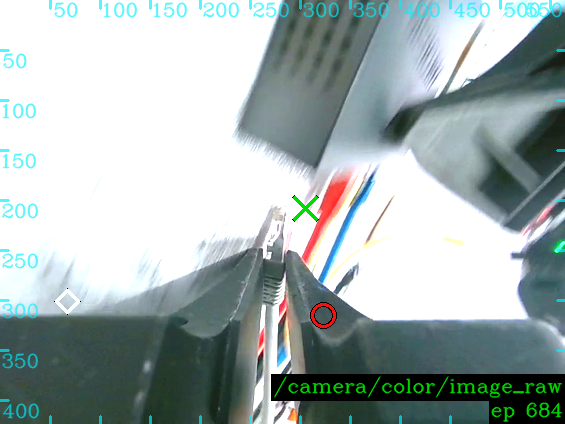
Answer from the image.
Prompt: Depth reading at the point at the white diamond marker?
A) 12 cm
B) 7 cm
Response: B) 7 cm

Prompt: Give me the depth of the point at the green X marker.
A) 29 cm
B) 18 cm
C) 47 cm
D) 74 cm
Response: B) 18 cm

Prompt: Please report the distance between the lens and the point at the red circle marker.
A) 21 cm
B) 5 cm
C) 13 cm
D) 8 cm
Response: D) 8 cm

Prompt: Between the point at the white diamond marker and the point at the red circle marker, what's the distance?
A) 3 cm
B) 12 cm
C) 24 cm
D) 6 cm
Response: D) 6 cm

